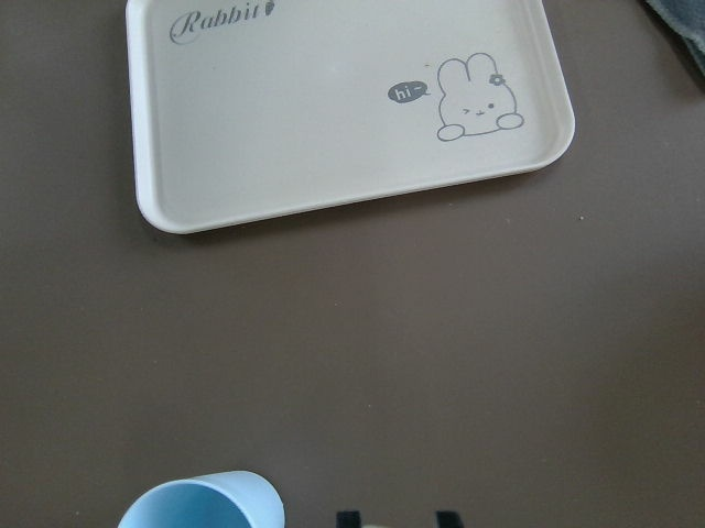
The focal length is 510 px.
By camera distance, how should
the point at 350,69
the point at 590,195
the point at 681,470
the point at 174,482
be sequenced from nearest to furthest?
1. the point at 174,482
2. the point at 681,470
3. the point at 590,195
4. the point at 350,69

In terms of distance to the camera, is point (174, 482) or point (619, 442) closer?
point (174, 482)

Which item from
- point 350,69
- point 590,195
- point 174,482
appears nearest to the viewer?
point 174,482

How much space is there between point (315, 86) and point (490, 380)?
0.241 meters

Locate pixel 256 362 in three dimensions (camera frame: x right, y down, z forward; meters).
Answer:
(-0.065, 0.067, 0.340)

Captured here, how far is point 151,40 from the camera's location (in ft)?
1.317

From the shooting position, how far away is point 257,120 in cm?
37.7

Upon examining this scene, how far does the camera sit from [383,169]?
357mm

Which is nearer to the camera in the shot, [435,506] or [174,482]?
[174,482]

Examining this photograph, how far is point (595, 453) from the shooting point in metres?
0.305

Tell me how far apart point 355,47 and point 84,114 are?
217mm

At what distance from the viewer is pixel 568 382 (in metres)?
0.315

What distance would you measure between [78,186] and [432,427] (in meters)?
0.310

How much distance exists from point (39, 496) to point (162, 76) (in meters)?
0.312

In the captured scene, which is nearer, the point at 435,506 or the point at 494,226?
the point at 435,506

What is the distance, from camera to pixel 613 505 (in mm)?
298

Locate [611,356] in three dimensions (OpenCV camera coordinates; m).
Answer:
(0.160, 0.059, 0.316)

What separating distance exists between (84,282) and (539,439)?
326 mm

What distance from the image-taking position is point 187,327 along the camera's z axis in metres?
0.351

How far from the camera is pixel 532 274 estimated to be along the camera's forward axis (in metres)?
0.332

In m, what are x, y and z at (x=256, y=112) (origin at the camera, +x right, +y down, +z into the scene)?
(-0.073, -0.111, 0.378)

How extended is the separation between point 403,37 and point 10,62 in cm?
32.1

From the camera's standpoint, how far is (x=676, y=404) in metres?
0.306
